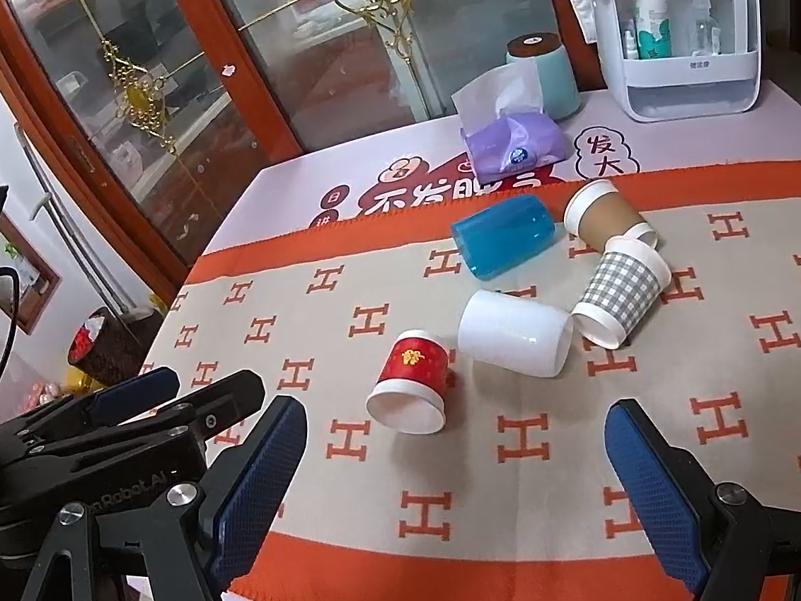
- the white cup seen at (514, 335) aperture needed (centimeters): 6.8
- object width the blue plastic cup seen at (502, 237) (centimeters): 7.4
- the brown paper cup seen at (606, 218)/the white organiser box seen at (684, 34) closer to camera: brown paper cup
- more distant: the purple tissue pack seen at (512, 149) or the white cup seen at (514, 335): purple tissue pack
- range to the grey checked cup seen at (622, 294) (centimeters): 36.5
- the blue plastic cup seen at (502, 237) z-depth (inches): 18.7
